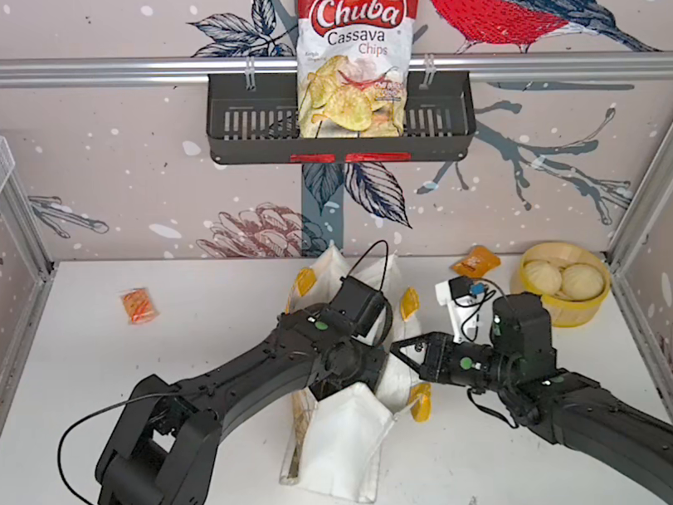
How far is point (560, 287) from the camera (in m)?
1.122
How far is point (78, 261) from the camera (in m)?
1.269
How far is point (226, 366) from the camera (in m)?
0.611
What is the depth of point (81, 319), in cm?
114.5
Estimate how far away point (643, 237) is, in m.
1.195
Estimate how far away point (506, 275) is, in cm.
119.6
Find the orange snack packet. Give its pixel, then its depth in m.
(138, 306), 1.137 m
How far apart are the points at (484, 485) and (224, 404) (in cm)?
53.3
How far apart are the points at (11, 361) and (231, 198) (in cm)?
52.1
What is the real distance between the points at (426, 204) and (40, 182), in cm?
74.4
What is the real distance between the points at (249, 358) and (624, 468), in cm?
37.6
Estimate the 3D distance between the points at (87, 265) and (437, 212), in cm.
73.1
